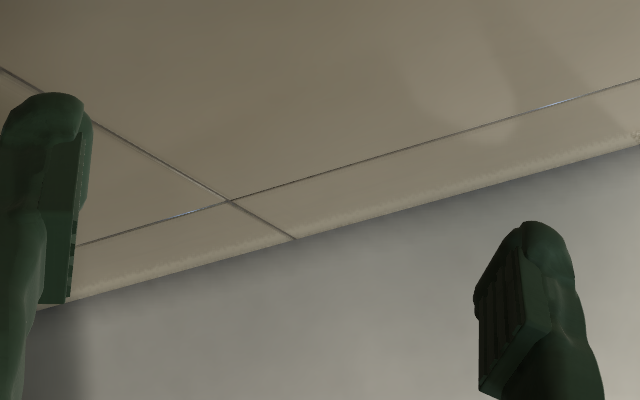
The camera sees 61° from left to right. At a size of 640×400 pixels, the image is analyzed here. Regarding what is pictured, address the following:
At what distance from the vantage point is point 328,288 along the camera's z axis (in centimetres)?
64.1

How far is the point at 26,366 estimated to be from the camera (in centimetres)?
71.5

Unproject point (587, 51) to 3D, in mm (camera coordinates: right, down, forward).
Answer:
(173, -96, 348)

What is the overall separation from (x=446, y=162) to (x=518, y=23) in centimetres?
21.8

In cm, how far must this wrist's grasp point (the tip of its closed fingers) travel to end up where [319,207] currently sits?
41.9

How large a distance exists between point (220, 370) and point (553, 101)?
0.472 metres

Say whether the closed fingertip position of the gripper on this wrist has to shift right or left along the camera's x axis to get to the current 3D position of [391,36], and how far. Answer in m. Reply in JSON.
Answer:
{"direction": "right", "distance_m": 0.042}

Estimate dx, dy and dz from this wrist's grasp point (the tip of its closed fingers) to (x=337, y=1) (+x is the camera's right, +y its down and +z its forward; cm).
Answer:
(1.2, -9.2, 10.8)

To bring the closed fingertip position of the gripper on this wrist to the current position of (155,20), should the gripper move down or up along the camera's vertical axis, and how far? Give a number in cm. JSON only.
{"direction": "up", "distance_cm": 7.8}

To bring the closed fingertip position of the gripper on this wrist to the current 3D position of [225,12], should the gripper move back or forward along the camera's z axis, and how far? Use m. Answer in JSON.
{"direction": "forward", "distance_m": 0.098}

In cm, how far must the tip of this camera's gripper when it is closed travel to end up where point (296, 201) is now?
38.2

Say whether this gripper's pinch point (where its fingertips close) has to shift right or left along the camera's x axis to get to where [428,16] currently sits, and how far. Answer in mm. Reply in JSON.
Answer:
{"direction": "right", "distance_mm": 59}

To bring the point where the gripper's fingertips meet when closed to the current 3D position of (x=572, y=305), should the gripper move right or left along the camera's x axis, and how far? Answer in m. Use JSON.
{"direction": "right", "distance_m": 0.059}

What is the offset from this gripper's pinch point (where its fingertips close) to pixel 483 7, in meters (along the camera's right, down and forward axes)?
(0.087, -0.100, 0.138)

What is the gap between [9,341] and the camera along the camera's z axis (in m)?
0.070

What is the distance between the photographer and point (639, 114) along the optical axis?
496 mm

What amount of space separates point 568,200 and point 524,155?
0.104 meters

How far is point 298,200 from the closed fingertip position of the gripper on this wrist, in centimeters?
38.0

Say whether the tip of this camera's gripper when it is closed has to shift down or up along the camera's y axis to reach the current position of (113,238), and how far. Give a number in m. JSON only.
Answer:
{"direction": "down", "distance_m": 0.034}

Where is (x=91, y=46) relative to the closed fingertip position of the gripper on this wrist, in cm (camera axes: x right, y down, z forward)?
(-9.5, -6.9, 10.0)
